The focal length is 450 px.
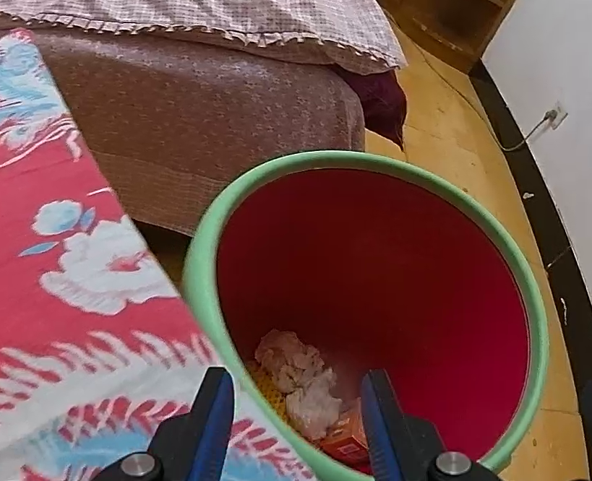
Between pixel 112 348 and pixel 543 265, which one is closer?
pixel 112 348

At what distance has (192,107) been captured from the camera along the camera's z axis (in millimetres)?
564

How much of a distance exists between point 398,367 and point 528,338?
16.5 centimetres

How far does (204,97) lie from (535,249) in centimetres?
117.7

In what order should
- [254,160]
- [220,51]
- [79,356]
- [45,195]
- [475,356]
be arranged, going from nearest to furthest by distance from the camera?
[79,356] < [45,195] < [475,356] < [220,51] < [254,160]

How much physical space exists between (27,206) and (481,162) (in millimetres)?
1587

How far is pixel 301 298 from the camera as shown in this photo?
43.0 cm

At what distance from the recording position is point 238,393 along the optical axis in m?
0.169

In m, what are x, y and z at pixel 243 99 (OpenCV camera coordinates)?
(-0.069, -0.186, 0.562)

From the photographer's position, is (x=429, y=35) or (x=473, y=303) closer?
(x=473, y=303)

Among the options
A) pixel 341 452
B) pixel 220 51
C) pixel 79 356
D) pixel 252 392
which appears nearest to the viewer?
pixel 79 356

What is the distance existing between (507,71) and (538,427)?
1.570 meters

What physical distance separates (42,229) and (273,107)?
0.430m

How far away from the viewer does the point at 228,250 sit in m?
0.284

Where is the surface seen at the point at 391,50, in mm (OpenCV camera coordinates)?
(136, -277, 593)

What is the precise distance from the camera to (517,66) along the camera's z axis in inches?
66.69

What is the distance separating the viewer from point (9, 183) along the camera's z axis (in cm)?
20.2

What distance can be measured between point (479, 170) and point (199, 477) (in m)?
1.597

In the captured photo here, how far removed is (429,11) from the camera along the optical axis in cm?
216.8

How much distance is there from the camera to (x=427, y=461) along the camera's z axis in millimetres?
78

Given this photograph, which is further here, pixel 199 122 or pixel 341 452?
pixel 199 122

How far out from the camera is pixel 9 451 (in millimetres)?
125

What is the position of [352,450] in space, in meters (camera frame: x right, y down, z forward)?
(0.053, 0.197, 0.384)
